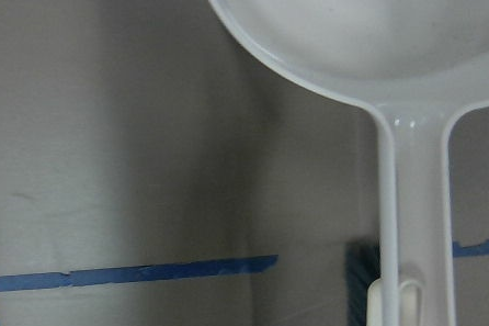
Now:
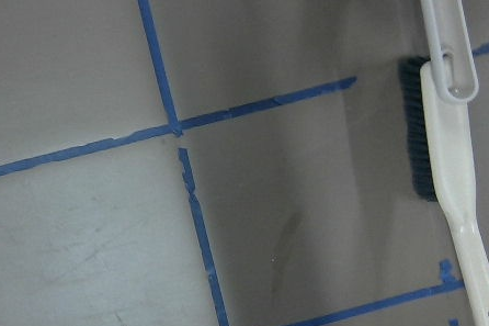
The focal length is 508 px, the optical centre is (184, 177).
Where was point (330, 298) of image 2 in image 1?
out of view
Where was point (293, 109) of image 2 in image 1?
[171, 288]
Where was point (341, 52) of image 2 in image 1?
[259, 215]
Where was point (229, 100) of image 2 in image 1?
[73, 259]
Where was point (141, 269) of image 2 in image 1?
out of view
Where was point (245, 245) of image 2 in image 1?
out of view
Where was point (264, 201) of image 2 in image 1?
out of view
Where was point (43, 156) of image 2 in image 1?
out of view
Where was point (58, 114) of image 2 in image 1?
out of view
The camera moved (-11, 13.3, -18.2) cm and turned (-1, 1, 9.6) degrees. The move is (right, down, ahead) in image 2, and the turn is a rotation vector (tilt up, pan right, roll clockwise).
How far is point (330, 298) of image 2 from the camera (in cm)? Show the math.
Match in image 1: out of view, so can't triangulate
Depth by eye ~ 53.7 cm
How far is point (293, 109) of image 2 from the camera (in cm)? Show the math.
Match in image 1: (171, 288)
Lens distortion: small
Without the rotation = (171, 288) rotated by (1, -1, -9.6) degrees = (180, 280)
Disparity in y = 280 - 109 = 171 px
Pixels from centre = 280 - 177 = 103 px
Depth = (focal length * move down - pixels from centre * move ahead) / disparity = (508 * 13.3 - 103 * (-18.2)) / 171 = (6756.4 - (-1874.6)) / 171 = 8631 / 171 = 50.5 cm
